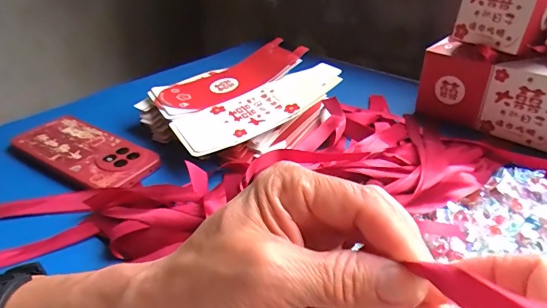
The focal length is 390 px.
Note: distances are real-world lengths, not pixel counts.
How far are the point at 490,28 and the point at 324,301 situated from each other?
42.4 cm

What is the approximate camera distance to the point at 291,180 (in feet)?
0.510

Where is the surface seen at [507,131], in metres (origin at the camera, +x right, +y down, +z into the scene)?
(0.278, -0.026, 0.465)

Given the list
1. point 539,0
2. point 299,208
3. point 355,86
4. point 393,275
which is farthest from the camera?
point 355,86

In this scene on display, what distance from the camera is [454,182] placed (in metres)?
0.360

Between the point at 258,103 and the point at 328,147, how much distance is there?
9.5 cm

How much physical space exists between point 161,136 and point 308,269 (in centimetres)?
36.4

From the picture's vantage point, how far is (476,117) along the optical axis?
1.580ft

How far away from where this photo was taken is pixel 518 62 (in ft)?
1.423

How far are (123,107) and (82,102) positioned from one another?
6.3cm

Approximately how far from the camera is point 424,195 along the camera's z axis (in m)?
0.352

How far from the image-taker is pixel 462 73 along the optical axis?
1.544 feet

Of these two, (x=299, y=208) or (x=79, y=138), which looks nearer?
(x=299, y=208)

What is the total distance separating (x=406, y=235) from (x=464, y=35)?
0.409 m

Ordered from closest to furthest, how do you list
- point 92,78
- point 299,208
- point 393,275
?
point 393,275, point 299,208, point 92,78

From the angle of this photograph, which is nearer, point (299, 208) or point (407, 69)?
point (299, 208)

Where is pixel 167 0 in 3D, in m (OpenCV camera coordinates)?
(-0.274, -0.396, 1.006)

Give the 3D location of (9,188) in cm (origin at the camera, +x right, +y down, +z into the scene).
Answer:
(-31.3, 4.1, 46.2)

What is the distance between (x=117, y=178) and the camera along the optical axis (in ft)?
1.265

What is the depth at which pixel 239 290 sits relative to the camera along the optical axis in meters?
0.134

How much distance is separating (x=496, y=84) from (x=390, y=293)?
0.409 metres

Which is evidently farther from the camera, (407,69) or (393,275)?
(407,69)

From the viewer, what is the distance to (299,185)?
0.504 feet
